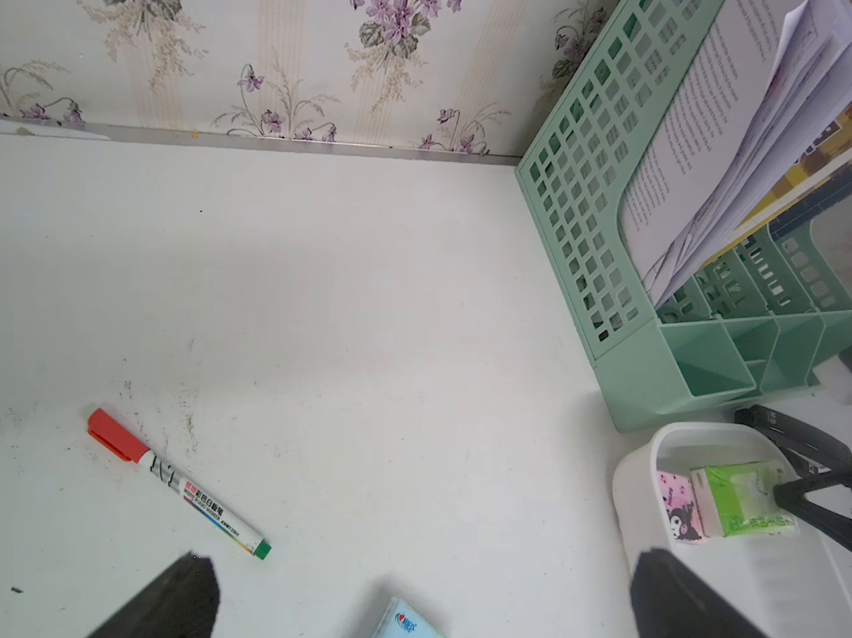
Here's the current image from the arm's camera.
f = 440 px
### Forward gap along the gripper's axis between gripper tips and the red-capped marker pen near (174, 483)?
15.1 cm

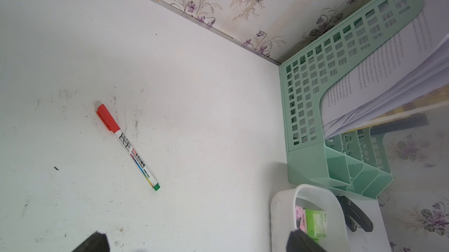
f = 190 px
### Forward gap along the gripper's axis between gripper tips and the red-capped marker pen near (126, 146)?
17.9 cm

